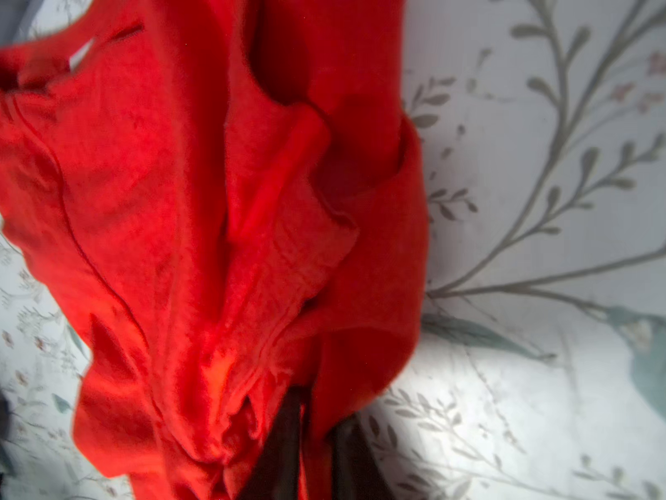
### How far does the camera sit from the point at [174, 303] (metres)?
Roughly 0.114 m.

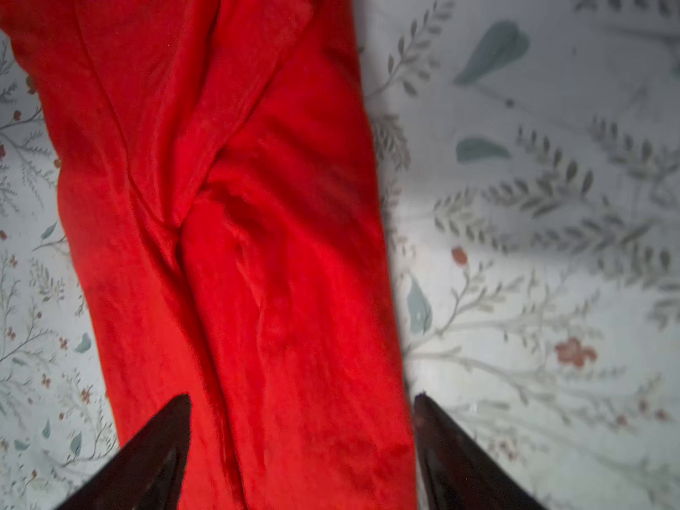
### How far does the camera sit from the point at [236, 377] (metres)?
Roughly 0.189 m.

